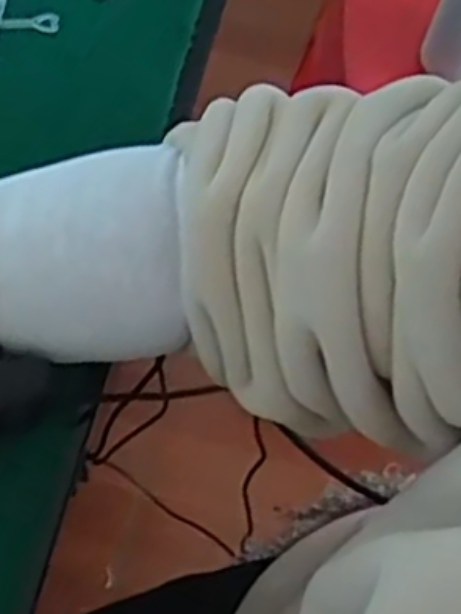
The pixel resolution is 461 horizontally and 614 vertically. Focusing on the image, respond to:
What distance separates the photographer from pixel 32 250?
373 millimetres

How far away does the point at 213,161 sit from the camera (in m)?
0.378

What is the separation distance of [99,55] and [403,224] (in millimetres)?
243

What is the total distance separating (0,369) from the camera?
37.9 cm

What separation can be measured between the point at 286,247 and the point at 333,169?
32 millimetres

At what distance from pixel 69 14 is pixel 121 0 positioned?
0.030 m

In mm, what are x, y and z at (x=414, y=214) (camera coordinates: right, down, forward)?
(57, -29, 313)

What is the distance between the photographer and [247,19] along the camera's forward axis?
1.353 metres

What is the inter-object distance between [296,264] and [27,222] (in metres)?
0.110

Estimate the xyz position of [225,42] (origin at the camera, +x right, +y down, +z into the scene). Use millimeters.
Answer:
(-9, -367, 1369)

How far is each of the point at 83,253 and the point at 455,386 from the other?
0.485 feet

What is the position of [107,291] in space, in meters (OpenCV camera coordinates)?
(-0.049, -0.006, 0.383)

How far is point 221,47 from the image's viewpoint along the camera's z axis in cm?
137.5

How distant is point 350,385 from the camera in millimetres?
362

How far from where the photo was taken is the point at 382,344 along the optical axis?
1.154 feet

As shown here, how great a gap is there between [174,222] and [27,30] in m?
0.172

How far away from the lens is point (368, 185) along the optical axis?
1.119ft

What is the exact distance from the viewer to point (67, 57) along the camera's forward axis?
49.2 cm
